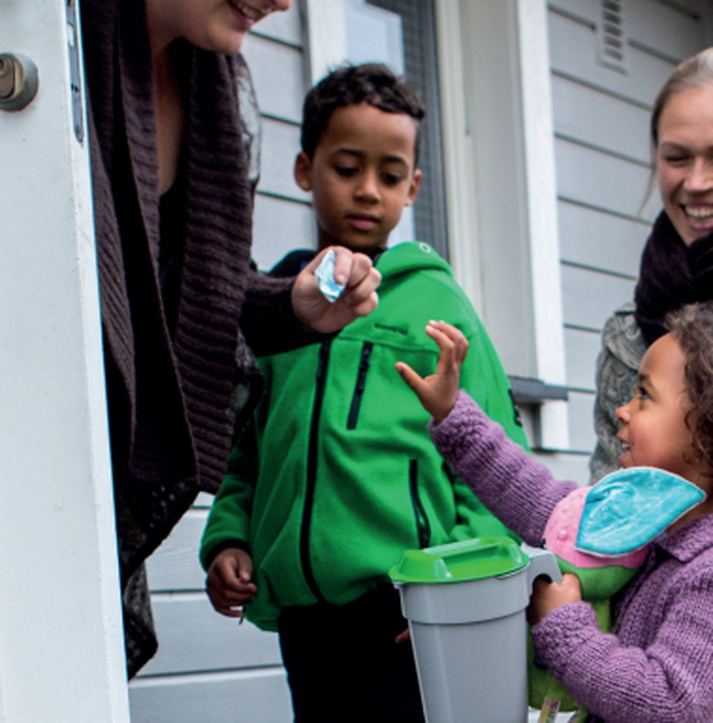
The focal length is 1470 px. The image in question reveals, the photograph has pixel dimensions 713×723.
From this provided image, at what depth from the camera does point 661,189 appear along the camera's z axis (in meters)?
2.26

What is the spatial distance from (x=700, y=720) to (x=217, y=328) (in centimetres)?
84

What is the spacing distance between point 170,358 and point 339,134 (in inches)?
26.1

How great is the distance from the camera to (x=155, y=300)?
1.91m

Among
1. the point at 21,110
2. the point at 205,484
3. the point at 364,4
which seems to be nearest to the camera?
the point at 21,110

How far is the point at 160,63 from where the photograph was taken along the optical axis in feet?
6.99

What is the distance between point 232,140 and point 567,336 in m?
2.12

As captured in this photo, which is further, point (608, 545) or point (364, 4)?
point (364, 4)

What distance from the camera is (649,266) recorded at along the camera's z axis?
7.33 ft

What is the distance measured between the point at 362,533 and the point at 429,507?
0.39ft

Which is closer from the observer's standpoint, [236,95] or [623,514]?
[623,514]

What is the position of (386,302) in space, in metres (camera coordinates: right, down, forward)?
(0.05, -0.09, 2.31)

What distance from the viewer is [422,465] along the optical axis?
224cm

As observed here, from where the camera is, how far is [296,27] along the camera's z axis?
3330 millimetres

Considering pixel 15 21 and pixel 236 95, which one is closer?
pixel 15 21

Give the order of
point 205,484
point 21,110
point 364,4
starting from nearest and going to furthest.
point 21,110 → point 205,484 → point 364,4

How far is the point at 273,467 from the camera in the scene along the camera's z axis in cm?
229

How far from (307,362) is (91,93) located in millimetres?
573

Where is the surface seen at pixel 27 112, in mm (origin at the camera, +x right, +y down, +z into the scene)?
(-374, -280, 1699)

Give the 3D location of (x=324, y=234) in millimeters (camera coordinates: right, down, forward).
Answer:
(-54, -211, 2495)

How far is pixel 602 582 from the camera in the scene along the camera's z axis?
1832 mm

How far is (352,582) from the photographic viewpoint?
7.10 feet

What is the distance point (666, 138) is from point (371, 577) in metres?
0.79
